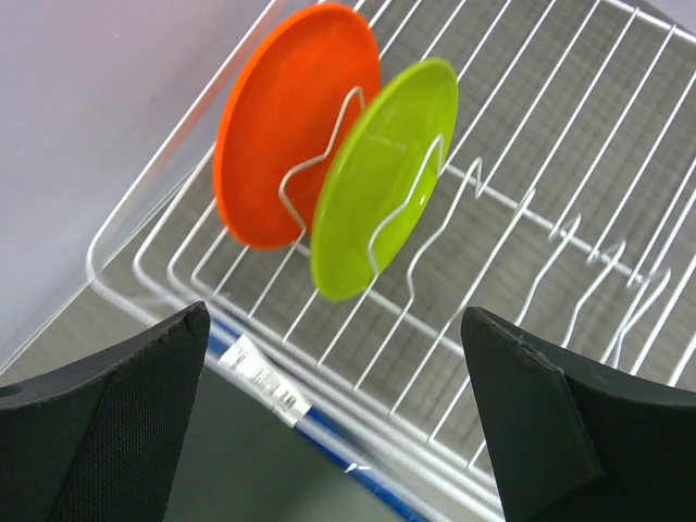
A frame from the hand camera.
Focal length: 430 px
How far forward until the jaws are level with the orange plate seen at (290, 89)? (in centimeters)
roughly 13.5 centimeters
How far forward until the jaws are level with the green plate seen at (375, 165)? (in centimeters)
roughly 9.9 centimeters
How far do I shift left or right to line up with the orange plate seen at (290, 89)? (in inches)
1.0 inches left
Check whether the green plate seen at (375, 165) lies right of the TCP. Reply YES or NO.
YES
